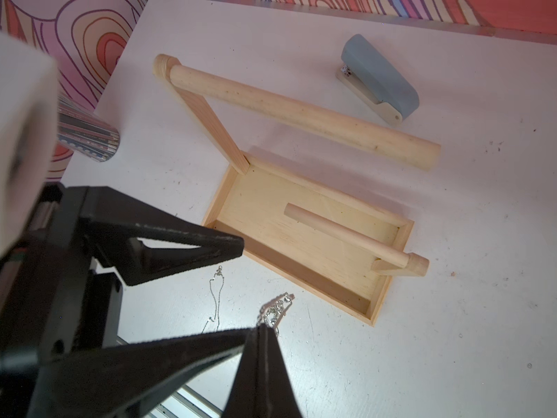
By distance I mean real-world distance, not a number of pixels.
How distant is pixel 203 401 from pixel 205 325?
10.7cm

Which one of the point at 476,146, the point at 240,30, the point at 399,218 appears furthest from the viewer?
the point at 240,30

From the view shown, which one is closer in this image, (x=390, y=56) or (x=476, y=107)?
(x=476, y=107)

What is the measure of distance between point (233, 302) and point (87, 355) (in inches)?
13.69

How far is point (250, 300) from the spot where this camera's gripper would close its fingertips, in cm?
32.6

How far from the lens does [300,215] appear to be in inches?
10.55

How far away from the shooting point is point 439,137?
0.41 m

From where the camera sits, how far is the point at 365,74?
15.44 inches

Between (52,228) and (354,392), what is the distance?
0.41 m

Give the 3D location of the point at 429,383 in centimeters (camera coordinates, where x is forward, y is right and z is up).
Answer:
(34.3, 21.0, -22.8)

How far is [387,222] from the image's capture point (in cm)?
39.0

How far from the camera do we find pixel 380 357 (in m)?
0.36

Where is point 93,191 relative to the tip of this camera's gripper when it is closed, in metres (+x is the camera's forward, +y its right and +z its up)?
(0.015, -0.086, 0.059)

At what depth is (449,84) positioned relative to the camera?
42.2 centimetres

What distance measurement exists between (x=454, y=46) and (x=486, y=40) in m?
0.05

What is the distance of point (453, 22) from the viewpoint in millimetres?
460

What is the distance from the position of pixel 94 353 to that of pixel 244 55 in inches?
21.83

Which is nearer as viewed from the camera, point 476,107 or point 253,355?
point 253,355

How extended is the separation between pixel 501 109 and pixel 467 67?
0.09m

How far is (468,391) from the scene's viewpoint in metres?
0.34

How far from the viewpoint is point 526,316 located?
13.51 inches

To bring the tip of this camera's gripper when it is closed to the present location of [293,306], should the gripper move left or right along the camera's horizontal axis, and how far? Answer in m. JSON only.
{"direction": "right", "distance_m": 0.029}

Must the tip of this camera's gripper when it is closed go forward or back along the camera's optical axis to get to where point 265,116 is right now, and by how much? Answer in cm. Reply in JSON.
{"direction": "forward", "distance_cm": 10.1}

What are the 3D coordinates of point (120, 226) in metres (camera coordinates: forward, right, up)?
(0.112, -0.079, -0.008)

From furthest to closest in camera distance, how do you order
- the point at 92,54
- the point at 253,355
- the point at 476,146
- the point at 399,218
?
the point at 92,54, the point at 476,146, the point at 399,218, the point at 253,355

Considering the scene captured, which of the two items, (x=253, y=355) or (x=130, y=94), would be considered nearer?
(x=253, y=355)

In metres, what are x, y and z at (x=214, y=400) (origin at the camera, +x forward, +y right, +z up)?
(0.379, -0.107, -0.295)
